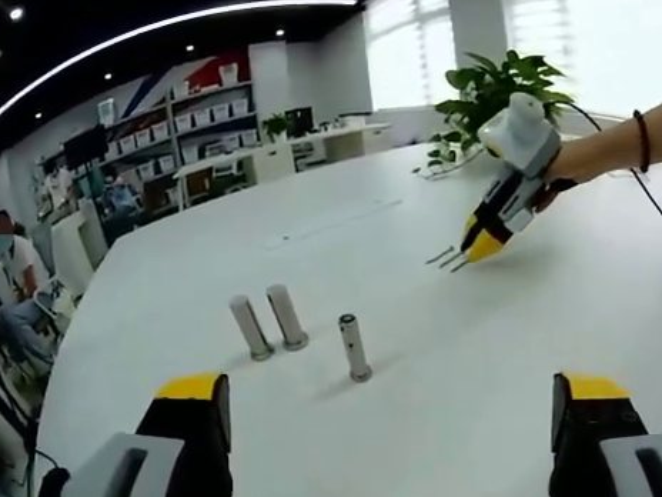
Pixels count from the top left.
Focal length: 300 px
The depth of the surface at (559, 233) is 0.38 meters.
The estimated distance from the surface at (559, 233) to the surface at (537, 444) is 0.37 meters.
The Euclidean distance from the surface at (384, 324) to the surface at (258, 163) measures 2.93 meters.
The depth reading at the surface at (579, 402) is 0.06 meters.
